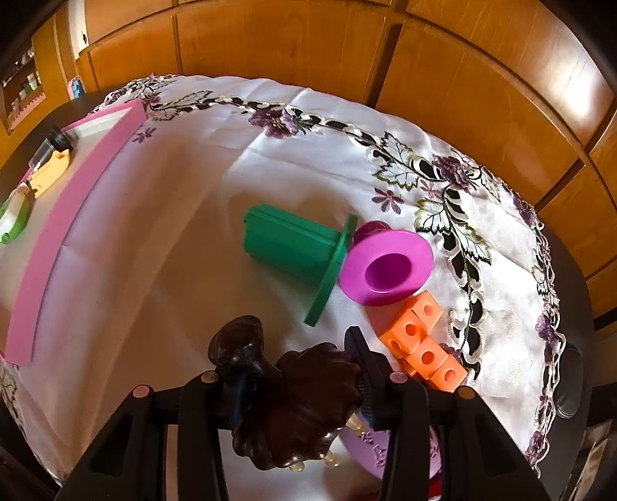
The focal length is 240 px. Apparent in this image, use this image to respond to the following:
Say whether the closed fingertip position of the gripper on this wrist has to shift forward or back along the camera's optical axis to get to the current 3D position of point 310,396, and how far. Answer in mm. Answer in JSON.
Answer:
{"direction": "back", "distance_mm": 51}

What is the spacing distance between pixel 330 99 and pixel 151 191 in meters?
0.248

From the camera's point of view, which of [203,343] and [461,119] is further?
[461,119]

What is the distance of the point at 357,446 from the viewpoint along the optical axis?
9.0 cm

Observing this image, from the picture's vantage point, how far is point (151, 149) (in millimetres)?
178

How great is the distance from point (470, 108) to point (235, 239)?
1.234ft

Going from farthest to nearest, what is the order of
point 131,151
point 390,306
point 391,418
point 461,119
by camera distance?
point 461,119
point 131,151
point 390,306
point 391,418

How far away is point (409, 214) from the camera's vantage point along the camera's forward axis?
0.598ft

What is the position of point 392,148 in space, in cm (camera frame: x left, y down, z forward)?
(-9.6, -13.0, 21.9)

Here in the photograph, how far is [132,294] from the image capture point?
4.83 inches

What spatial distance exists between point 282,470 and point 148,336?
0.112 meters

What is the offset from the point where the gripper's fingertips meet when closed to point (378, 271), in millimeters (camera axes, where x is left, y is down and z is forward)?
(-43, -35, 6)

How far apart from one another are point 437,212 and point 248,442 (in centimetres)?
21.9

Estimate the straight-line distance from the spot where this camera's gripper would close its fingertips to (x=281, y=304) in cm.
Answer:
2.3

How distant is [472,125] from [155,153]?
427 millimetres

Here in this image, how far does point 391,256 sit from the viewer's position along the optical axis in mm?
127

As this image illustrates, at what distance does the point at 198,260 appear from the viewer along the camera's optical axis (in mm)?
140

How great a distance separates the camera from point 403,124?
0.822ft

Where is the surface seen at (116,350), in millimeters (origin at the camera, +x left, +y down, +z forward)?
(115, 50, 106)

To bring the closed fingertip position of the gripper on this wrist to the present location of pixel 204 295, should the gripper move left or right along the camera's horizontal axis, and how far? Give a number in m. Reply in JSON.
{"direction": "left", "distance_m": 0.060}

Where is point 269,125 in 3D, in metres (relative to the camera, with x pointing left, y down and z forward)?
(0.034, -0.147, 0.209)

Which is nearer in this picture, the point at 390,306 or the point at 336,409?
the point at 336,409

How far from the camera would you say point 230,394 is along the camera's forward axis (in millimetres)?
72

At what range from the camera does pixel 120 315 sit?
0.116 m

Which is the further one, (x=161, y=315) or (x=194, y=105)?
(x=194, y=105)

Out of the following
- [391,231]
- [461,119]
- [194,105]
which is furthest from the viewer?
[461,119]

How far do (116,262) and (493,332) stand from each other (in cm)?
29.7
